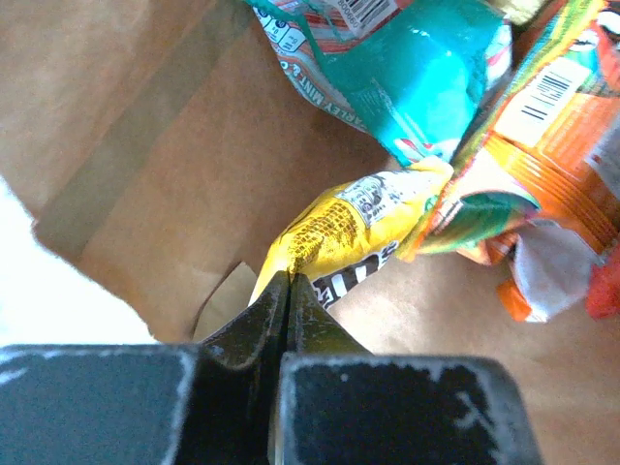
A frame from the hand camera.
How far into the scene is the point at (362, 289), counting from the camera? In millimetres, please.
Around 289 mm
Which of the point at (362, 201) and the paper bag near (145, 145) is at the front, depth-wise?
The point at (362, 201)
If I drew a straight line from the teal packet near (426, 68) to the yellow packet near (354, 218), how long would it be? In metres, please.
Around 0.065 m
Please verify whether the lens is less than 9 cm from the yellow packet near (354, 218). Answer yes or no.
No
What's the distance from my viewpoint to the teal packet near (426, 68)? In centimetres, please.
Around 14.6 cm
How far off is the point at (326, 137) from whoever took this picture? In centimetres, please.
Around 25.6 cm
